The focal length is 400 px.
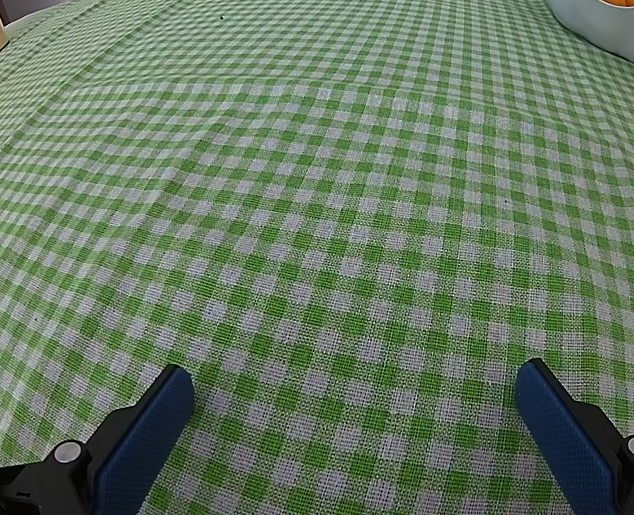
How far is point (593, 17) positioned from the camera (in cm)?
19.7

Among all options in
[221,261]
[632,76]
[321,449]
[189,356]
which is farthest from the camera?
[632,76]

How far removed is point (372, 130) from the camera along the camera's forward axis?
0.187 m

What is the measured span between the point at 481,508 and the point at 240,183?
0.508ft

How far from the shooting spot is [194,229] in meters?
0.159

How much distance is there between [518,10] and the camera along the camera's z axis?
0.921 ft

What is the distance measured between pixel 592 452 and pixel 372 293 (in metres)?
0.089

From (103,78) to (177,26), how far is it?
0.090 m

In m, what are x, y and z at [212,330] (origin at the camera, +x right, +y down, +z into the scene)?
(-0.036, 0.025, 0.132)

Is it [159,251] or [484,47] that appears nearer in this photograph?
[159,251]

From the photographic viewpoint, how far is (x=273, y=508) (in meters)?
0.097

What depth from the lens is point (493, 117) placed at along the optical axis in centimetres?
18.8

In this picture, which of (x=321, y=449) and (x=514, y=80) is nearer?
(x=321, y=449)

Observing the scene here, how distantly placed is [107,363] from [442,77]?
226 millimetres

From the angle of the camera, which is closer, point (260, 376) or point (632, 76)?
point (260, 376)

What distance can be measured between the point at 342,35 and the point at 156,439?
0.882 feet

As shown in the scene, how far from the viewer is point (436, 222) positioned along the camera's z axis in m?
0.152

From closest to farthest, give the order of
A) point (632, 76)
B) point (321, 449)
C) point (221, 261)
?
point (321, 449) → point (221, 261) → point (632, 76)

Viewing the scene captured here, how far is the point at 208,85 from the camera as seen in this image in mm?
227

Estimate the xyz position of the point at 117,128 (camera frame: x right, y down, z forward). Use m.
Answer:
(-0.122, -0.076, 0.212)

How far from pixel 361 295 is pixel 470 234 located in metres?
0.051

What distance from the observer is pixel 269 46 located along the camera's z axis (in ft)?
0.827

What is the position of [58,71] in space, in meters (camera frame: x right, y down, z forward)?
(-0.249, -0.172, 0.289)
